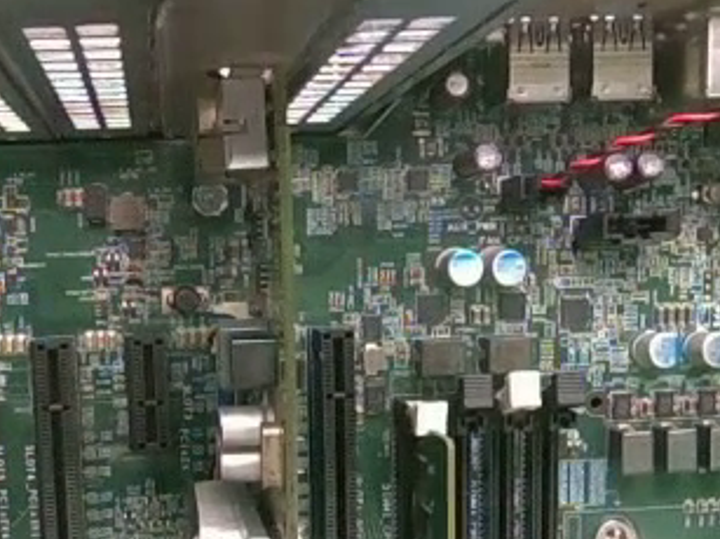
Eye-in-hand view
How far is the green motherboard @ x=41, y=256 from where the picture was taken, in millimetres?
196 millimetres
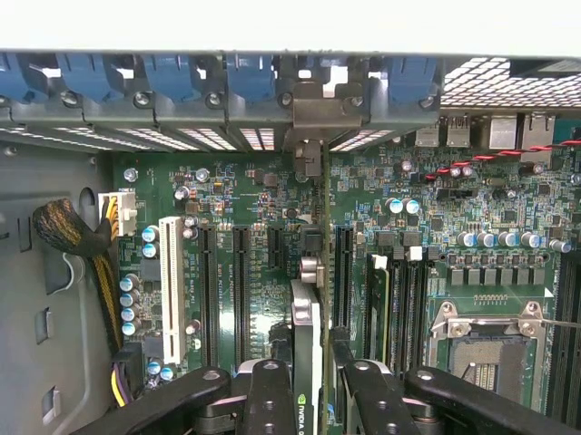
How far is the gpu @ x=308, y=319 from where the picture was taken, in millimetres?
140 millimetres
